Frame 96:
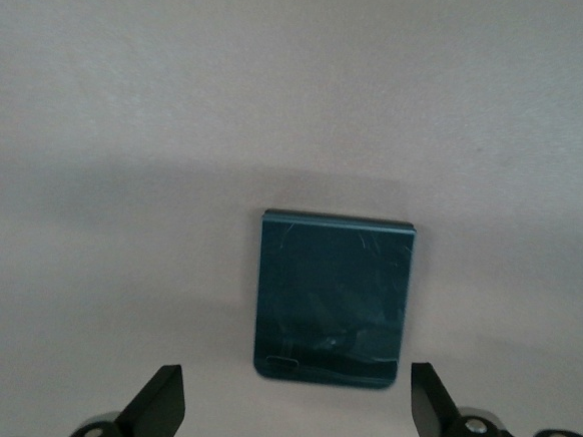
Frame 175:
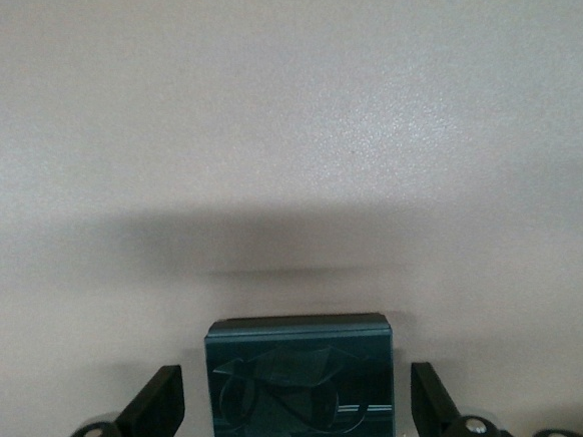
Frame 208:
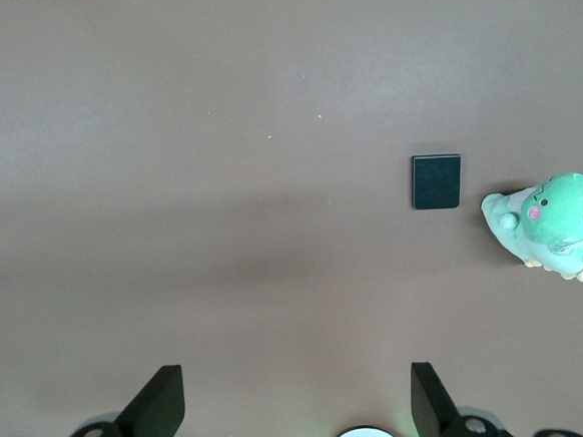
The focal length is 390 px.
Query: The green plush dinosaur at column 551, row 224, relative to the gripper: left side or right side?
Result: right
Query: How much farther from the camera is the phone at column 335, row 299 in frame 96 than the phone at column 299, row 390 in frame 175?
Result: 4.3 centimetres
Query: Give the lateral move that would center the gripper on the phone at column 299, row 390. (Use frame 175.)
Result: right: 0.2 centimetres
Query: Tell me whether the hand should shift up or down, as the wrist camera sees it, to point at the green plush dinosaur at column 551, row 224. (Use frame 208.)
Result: up
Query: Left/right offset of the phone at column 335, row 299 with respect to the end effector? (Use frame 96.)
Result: right: 1.7 centimetres
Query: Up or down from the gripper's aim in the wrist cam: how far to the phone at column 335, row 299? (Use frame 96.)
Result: up: 2.5 centimetres
